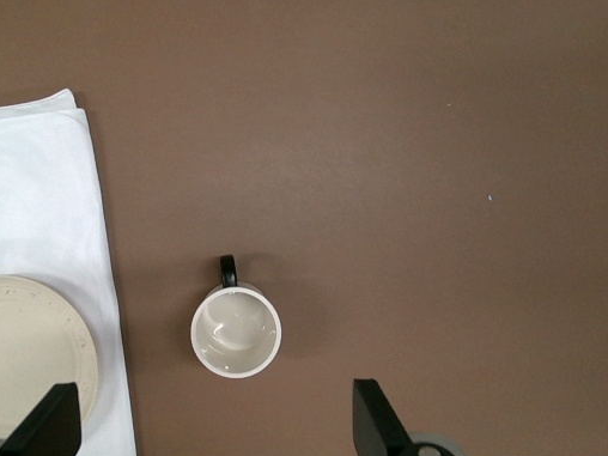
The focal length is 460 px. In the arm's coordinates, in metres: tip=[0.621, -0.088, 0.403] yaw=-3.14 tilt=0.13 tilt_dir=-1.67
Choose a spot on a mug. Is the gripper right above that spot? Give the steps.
Mug: at (235, 326)
Going straight down, the gripper lands at: (230, 280)
Offset right in the picture: about 0.005 m
Offset up in the picture: about -0.063 m
Picture right, in the arm's axes = (cos(yaw), sin(yaw)) = (cos(-3.14), sin(-3.14)) = (-1.000, -0.002)
Picture up, in the arm's axes = (-sin(yaw), cos(yaw)) = (0.002, -1.000)
Move = offset right * picture right + offset up * picture up = 0.005 * (-1.000, -0.002) + (-0.063) * (0.002, -1.000) = (-0.005, 0.063) m
New position = tip + move = (0.621, -0.088) + (-0.005, 0.063) = (0.616, -0.025) m
Length of the move = sqrt((-0.005)^2 + 0.063^2) = 0.063 m
Lined up (within 0.02 m)? 0.063 >= 0.02, so no
